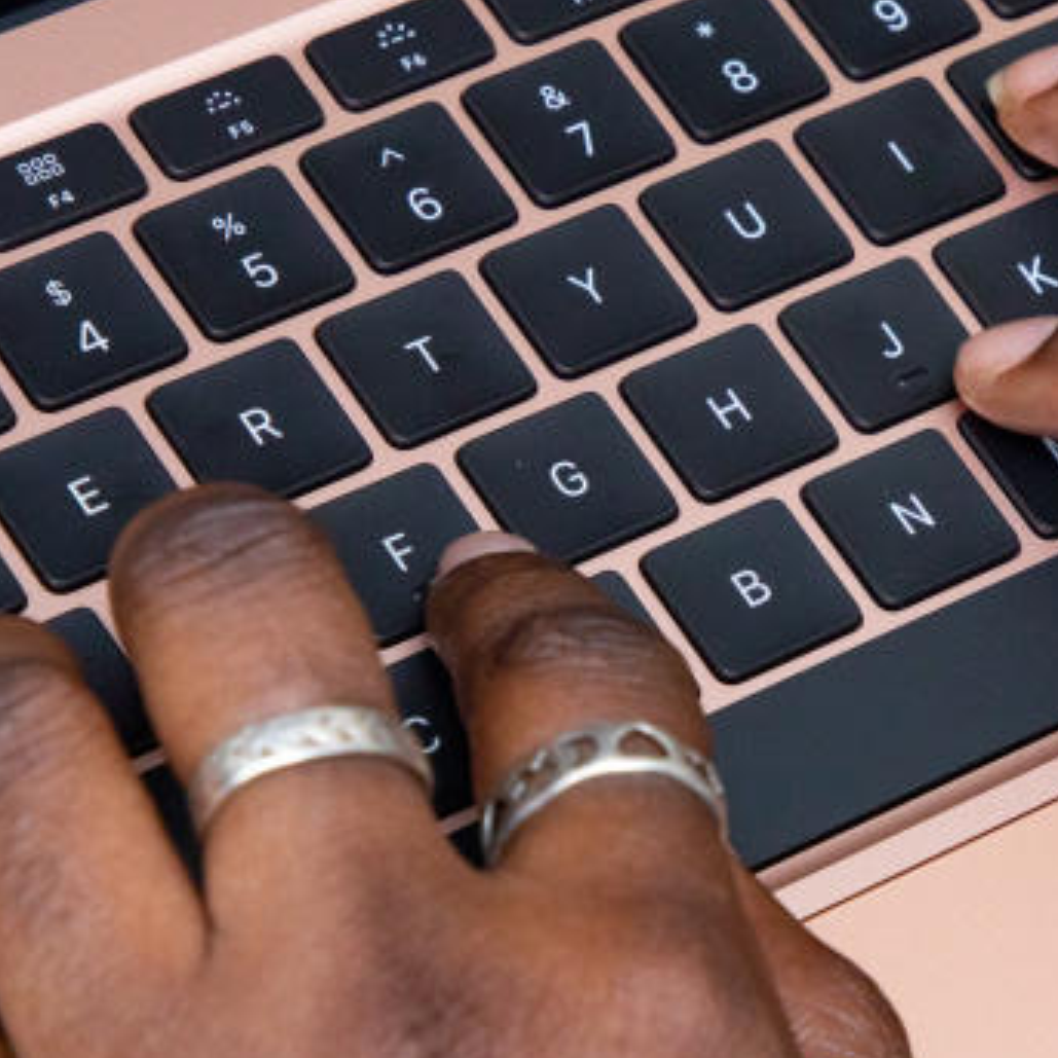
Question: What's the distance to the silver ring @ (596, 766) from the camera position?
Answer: About 408 mm.

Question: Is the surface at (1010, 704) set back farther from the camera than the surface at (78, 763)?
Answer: Yes.

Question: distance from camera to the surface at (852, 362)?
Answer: About 483 mm.

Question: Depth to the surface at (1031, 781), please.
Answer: About 467 mm.

